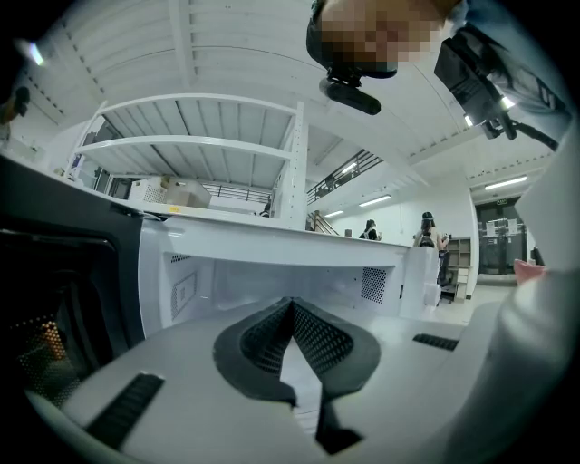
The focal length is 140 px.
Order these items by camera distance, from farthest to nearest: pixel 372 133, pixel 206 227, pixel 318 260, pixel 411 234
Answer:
pixel 411 234
pixel 372 133
pixel 318 260
pixel 206 227

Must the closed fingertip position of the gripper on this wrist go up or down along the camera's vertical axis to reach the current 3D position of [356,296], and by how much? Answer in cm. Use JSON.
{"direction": "down", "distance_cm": 7.0}

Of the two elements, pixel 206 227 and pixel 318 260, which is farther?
pixel 318 260

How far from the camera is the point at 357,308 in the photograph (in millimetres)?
223

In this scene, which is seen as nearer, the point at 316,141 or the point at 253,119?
the point at 253,119

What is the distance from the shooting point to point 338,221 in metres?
5.473

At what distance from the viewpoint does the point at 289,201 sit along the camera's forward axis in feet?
2.347

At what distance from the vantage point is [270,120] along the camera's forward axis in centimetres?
90.4

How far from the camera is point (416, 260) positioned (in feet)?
0.580

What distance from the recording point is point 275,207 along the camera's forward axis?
117.3 centimetres

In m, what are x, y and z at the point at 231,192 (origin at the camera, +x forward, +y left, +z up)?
(5.616, 2.574, 1.747)

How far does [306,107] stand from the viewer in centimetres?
142.8

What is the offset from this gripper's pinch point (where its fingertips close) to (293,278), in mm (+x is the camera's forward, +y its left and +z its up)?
(263, 0, -77)

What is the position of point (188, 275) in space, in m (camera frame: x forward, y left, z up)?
(0.206, 0.183, -0.078)

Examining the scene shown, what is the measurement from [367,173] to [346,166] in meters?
1.374

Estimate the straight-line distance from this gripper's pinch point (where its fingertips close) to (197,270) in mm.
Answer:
253

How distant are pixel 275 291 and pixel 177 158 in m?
1.119

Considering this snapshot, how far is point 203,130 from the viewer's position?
3.138ft

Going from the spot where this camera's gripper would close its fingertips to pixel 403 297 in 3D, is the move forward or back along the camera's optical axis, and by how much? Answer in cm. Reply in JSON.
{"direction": "forward", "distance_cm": 6.6}

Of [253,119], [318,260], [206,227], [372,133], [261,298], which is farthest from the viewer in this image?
[372,133]

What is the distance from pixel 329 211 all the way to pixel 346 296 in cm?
586.2

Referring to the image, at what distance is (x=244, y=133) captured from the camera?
1.042 m

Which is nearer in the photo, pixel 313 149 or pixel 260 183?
pixel 260 183

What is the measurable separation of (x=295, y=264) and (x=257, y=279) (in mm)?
259

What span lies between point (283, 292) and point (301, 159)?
1268 mm

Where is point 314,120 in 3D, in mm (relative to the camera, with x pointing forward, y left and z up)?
(1515, -317, 1486)

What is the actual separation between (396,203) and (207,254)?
4.765 m
